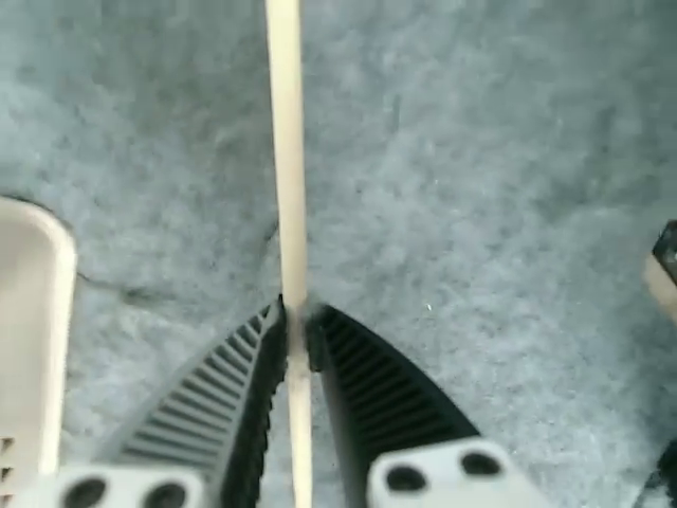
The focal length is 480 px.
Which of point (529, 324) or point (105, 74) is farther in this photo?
point (529, 324)

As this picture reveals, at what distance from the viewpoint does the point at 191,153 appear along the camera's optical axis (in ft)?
0.536

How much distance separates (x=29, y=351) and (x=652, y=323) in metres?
0.247

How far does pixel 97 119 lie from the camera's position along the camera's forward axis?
159 mm

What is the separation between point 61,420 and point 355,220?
0.165 meters

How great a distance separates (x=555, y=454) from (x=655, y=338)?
0.221 feet

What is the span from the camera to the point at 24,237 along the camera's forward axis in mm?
176

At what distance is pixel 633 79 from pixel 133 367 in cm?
21.2

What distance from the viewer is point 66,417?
0.711 feet

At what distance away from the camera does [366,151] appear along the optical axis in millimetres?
161

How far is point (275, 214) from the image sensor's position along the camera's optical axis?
0.564 feet

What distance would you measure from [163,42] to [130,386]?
0.140 metres

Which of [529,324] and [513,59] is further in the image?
[529,324]

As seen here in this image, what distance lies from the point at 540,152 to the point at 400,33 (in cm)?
6.1

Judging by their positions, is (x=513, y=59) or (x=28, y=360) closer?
(x=513, y=59)

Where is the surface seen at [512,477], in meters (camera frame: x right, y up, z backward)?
(0.027, -0.033, -0.072)

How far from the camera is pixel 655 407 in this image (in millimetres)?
199

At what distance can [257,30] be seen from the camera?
147 mm

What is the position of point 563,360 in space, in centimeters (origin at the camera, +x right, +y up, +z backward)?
(9.1, -4.1, -19.2)

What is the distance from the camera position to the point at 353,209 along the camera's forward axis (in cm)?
16.9

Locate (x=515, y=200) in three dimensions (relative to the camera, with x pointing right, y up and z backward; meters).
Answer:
(0.063, 0.020, -0.167)
